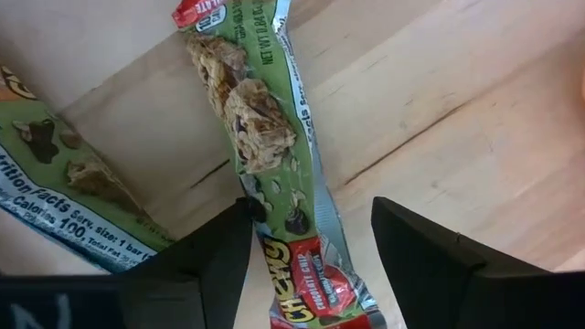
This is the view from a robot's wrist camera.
What's the camera's distance to point <24, 132> (meters)? Format: JSON
=> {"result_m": 0.085}
In this photo, does point <379, 242> lie less than 0.04 m from the point the shot was taken from? Format: JSON
=> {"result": false}
ok so point <457, 161> and point <218, 109>, which one is further away from the camera in this shot
Format: JSON
=> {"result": "point <457, 161>"}
I want to know how far point <175, 182> is from the camera. (Unit: meters) Format: JSON
=> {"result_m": 0.109}
